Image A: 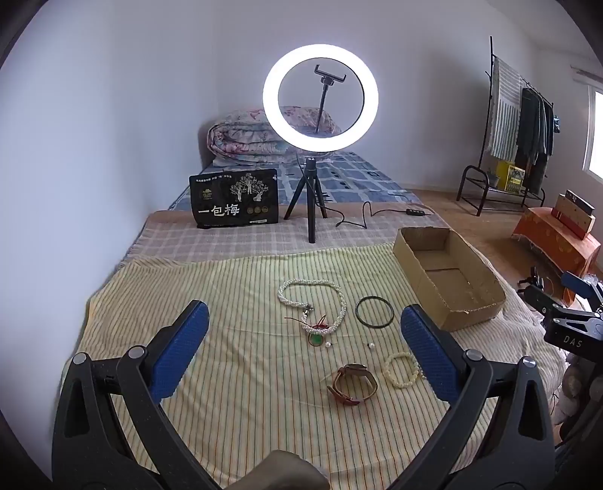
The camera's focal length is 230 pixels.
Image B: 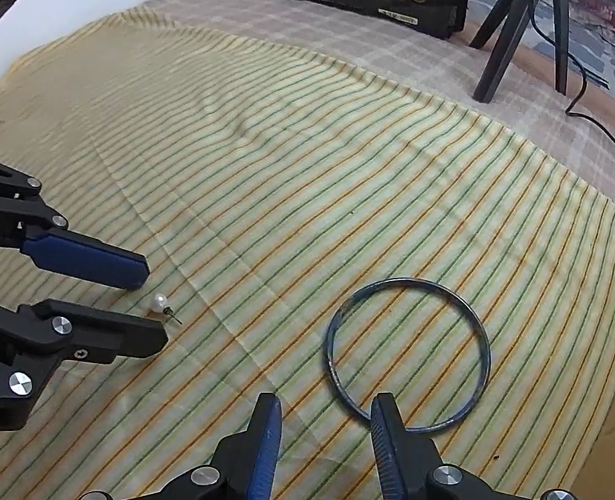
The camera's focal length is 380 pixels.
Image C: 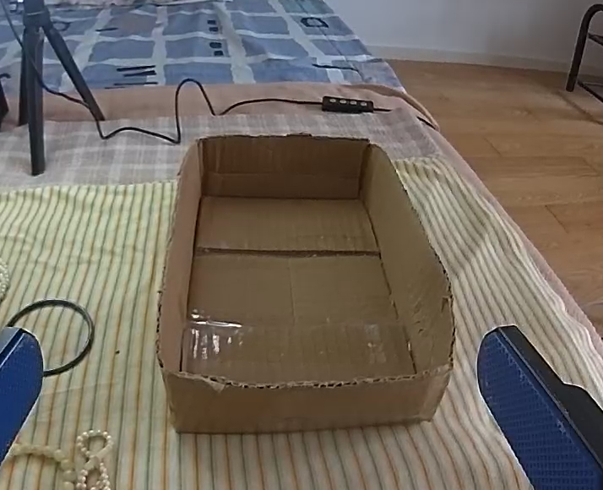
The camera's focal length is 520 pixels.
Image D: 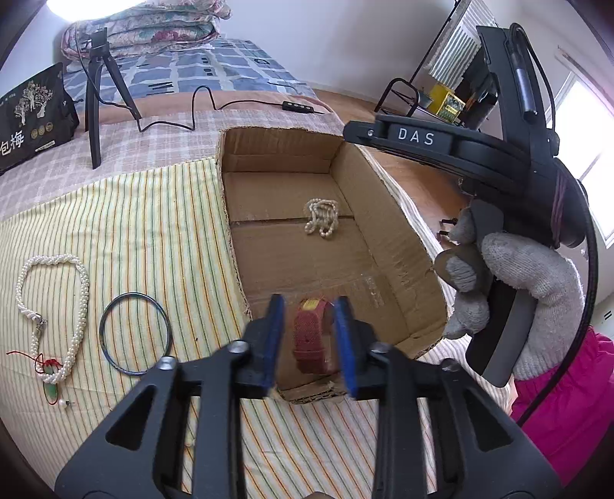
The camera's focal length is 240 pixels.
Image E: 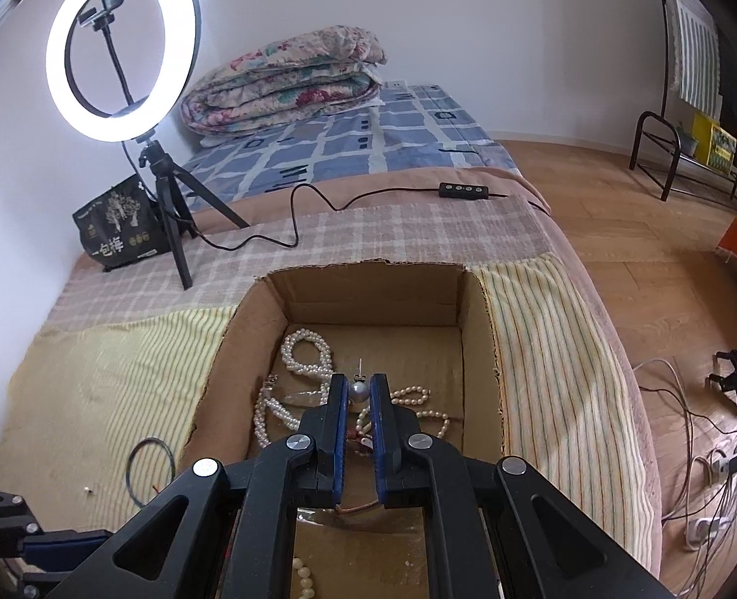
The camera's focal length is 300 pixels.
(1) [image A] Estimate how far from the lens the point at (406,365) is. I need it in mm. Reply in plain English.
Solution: The point at (406,365) is at a depth of 281 mm.
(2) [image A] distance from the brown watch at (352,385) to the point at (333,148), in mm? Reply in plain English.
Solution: The straight-line distance between the brown watch at (352,385) and the point at (333,148) is 474 mm.
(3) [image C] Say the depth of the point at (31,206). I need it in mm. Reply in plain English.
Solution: The range from the camera to the point at (31,206) is 445 mm.
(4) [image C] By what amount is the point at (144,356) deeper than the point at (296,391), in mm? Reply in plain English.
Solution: Seen from the camera, the point at (144,356) lies further off than the point at (296,391) by about 75 mm.
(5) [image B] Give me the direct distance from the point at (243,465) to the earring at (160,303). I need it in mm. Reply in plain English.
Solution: Between the point at (243,465) and the earring at (160,303), the distance is 98 mm.
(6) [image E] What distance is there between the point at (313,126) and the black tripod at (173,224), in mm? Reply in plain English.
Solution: The direct distance between the point at (313,126) and the black tripod at (173,224) works out to 646 mm.
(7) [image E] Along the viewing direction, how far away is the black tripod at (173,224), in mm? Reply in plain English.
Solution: The black tripod at (173,224) lies at roughly 326 mm from the camera.
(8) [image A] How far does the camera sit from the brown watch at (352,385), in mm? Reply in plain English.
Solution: Measured from the camera, the brown watch at (352,385) is 262 mm away.
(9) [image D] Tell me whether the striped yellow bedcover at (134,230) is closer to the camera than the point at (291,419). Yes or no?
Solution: no
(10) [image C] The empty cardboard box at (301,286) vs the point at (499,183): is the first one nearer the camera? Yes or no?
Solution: yes
